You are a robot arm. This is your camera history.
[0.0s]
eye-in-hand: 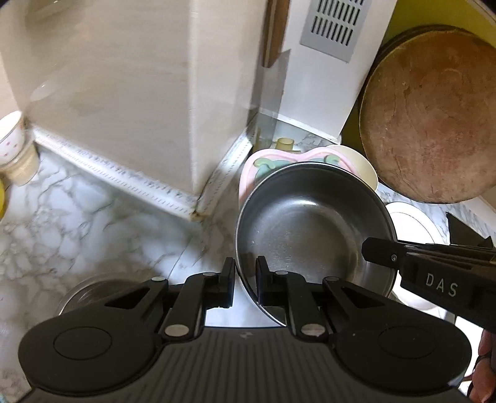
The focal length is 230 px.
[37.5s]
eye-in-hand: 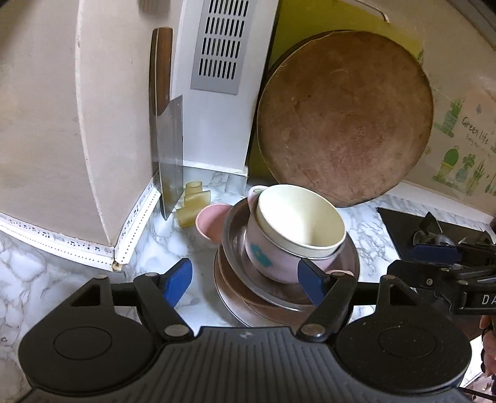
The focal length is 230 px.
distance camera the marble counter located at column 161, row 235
Approx. 35.5 cm.
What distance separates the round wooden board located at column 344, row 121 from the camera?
Approx. 36.4 cm.
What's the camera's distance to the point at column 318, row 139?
Approx. 39.1 cm.
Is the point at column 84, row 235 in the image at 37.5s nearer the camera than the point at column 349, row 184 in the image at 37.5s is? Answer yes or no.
Yes.
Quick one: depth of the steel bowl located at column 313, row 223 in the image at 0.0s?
Approx. 18.0 cm.
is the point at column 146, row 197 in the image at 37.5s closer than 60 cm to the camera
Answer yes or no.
Yes.
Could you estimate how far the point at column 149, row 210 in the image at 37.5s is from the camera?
Approx. 31.8 cm.
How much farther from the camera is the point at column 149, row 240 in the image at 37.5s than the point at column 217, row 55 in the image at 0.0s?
18.2 cm.
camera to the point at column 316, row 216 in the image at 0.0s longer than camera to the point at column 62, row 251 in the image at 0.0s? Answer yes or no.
No.
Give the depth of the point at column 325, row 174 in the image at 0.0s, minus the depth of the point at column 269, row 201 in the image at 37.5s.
-11.1 cm.
